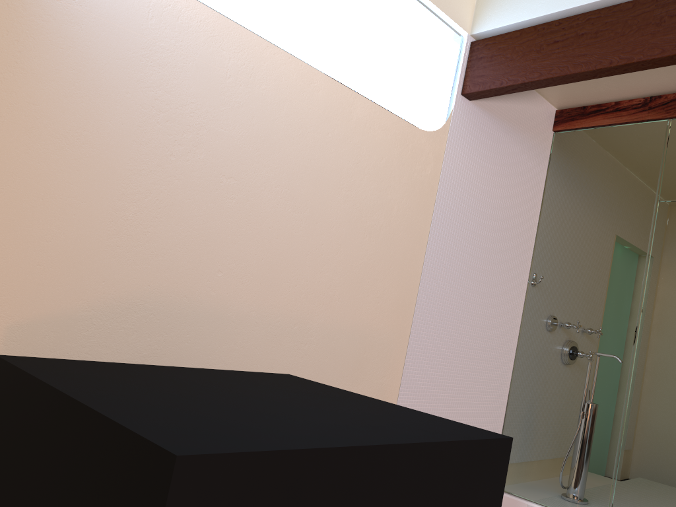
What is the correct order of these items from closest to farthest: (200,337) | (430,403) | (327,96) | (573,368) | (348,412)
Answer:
(348,412), (200,337), (327,96), (430,403), (573,368)

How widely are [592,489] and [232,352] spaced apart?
7.28 feet

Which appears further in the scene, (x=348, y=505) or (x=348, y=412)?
(x=348, y=412)

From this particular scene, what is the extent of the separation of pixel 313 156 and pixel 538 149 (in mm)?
1872

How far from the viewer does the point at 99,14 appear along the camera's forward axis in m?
1.73

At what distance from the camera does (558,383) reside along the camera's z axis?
3.38m

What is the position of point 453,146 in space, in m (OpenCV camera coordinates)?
(0.59, -0.67, 2.99)

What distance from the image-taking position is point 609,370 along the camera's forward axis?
3196mm

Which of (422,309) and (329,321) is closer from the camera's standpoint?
(329,321)

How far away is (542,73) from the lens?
2705 mm

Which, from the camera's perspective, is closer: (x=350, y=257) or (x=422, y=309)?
(x=350, y=257)

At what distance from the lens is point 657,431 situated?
9.80 feet

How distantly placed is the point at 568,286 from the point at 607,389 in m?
0.62

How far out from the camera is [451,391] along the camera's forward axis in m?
3.15

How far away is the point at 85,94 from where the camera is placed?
171cm

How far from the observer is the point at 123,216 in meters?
1.80

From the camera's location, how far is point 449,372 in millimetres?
3116

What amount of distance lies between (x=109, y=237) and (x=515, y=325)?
256 centimetres

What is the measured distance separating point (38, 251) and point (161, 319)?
1.43 feet

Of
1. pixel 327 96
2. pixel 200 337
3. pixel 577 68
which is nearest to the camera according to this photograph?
pixel 200 337

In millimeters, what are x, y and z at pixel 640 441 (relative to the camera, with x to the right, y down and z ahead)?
(1567, 853, 3035)

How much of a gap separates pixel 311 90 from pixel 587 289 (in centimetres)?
203

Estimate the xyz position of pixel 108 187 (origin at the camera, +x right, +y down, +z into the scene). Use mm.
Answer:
(-692, -269, 1765)
